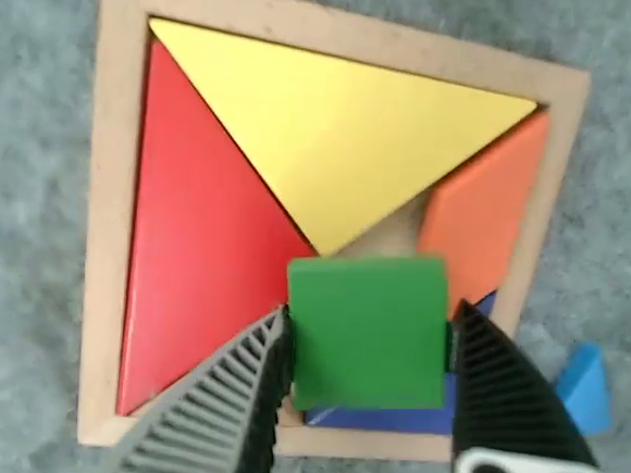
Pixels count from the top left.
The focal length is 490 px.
Query: Does the green square have a width larger than 0.06 m? Return JSON.
Result: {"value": false}
Query: left or right: which way does the blue triangle near (581, 385) go to reach the red triangle near (217, 241)? Return JSON.
Result: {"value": "left"}
Query: To get the red triangle near (217, 241) to the blue triangle near (581, 385), which way does it have to go in the frame: down or up? Return JSON.
Result: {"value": "down"}
Query: Which direction, right or left, would a robot push the green square to get it to the blue triangle near (581, 385)? Return JSON.
Result: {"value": "right"}
Query: Relative to where the red triangle near (217, 241) is in the frame, is the green square up or down? Return JSON.
Result: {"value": "down"}
